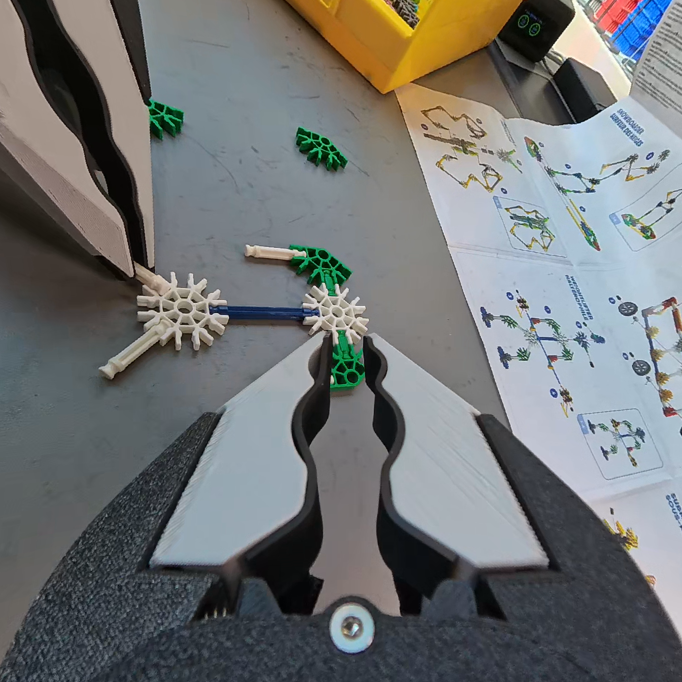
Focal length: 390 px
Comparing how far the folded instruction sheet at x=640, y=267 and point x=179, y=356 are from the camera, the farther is the folded instruction sheet at x=640, y=267.
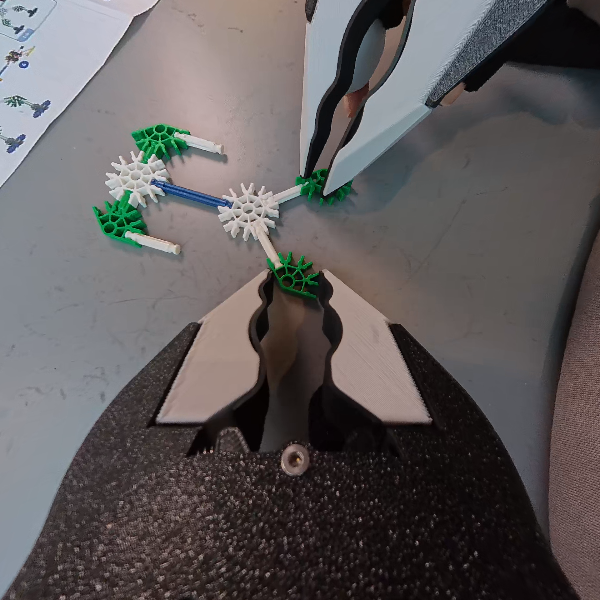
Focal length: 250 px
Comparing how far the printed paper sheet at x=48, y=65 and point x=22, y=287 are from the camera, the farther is the printed paper sheet at x=48, y=65.
